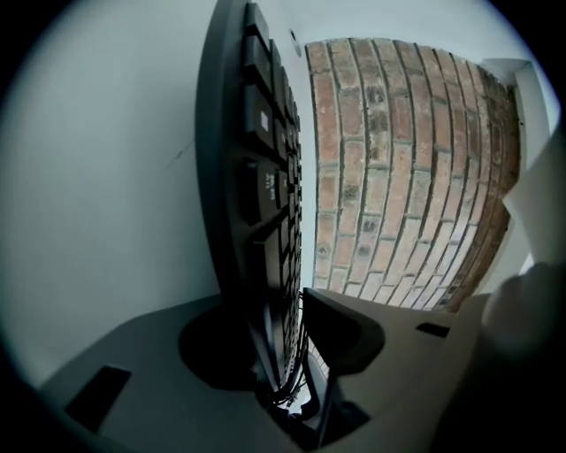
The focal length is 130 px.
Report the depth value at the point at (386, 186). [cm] 30.7 cm
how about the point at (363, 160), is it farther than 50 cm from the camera No
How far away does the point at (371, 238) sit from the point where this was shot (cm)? 37.6 cm
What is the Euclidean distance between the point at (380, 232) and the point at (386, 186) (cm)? 13.8 cm
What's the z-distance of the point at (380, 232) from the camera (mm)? 359 mm
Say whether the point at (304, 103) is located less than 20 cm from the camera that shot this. No
